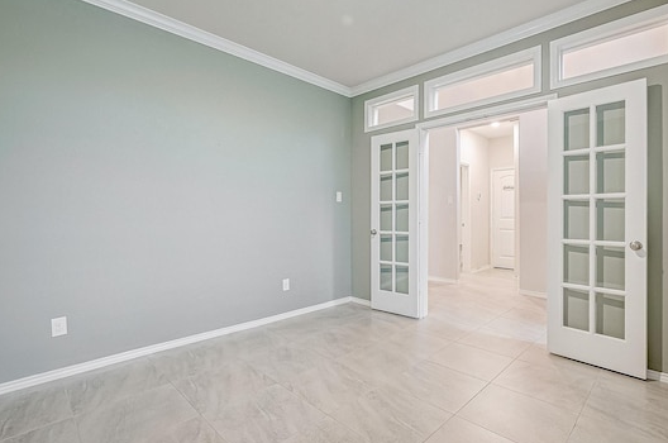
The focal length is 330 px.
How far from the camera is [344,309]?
416cm

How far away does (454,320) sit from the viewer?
367 cm

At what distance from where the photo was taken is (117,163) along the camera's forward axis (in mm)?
2642

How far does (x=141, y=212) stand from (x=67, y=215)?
0.48 m

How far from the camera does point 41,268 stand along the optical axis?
2.35 m

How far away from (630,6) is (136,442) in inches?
169

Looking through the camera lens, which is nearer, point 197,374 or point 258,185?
point 197,374

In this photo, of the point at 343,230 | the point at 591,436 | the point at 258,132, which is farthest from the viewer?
the point at 343,230

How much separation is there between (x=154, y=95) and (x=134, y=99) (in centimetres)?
17

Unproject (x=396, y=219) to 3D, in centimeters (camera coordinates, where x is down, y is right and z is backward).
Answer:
(-3, 76, -399)

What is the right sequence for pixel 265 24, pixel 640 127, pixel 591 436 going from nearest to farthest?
pixel 591 436 < pixel 640 127 < pixel 265 24

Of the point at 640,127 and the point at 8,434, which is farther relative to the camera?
the point at 640,127

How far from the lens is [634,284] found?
7.75 feet

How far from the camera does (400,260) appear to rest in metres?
3.94

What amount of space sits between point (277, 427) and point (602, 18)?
12.1 ft

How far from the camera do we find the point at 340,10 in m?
2.69

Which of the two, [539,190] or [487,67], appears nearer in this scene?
[487,67]

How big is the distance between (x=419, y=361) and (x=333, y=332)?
3.14 feet

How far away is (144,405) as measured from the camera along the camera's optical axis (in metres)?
2.11

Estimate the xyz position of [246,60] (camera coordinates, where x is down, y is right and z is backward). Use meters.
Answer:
(-1.68, -0.92, -3.40)

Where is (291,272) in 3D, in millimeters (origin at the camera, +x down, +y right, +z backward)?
(590, -493, -3851)

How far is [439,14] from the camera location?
8.91 ft

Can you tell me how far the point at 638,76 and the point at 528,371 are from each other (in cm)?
233
